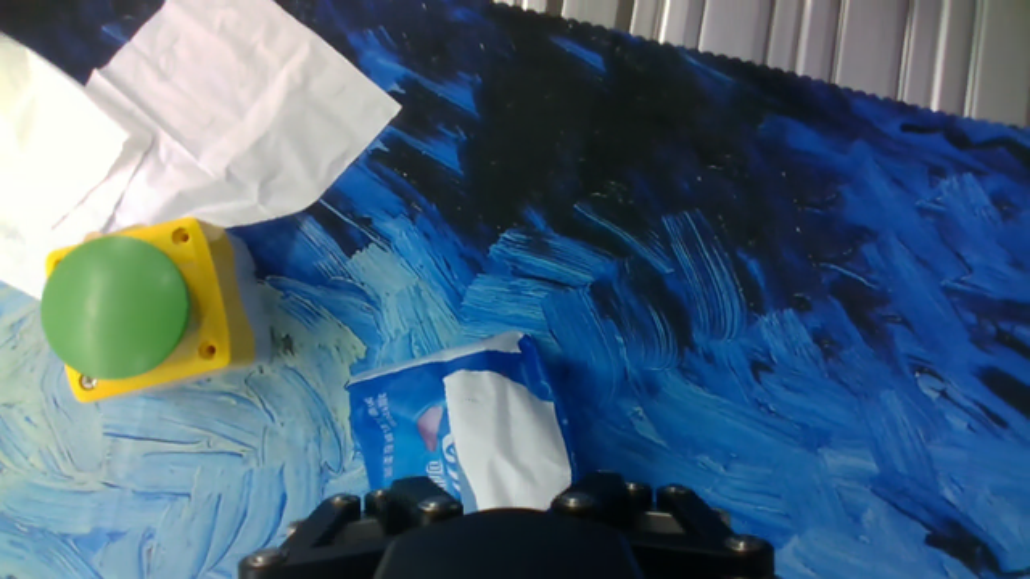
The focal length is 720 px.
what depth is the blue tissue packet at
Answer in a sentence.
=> I'd say 32.3 centimeters.
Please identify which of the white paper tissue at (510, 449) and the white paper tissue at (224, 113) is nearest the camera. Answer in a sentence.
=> It looks like the white paper tissue at (510, 449) is nearer.
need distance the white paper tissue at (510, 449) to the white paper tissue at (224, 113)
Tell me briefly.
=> Straight line: 24.1 centimeters.
